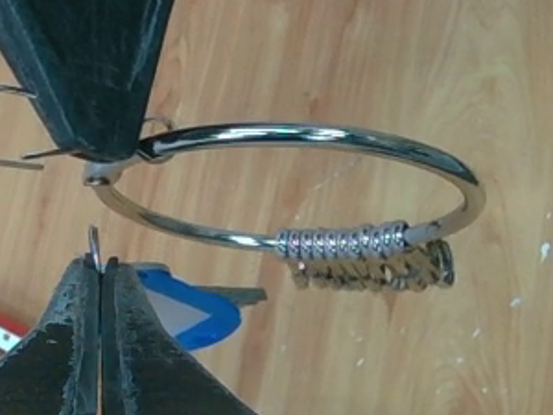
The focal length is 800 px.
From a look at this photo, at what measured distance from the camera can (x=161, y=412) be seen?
8.1 centimetres

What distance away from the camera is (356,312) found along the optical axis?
40.7 cm

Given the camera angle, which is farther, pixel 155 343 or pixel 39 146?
pixel 39 146

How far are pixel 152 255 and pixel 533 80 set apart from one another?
221 mm

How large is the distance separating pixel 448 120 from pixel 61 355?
0.344m

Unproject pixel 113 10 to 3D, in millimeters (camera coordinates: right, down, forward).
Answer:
(-28, -34, 135)

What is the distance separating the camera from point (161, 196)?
47.9 centimetres

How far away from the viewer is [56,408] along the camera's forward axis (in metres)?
0.079

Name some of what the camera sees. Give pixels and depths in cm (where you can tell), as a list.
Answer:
- blue tag (185,305): 16.2 cm
- keyring (310,141)

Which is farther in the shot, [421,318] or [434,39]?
[434,39]

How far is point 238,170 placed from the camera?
0.460 metres

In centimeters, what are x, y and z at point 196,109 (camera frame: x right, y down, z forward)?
(-5.0, -6.0, 48.7)

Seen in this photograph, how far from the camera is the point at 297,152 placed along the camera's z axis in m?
0.447

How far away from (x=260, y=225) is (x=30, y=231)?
172 mm

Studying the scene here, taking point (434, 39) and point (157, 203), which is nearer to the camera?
point (434, 39)

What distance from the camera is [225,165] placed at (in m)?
0.465

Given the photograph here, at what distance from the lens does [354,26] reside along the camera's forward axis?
455 millimetres

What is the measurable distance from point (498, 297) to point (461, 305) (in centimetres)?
1.6
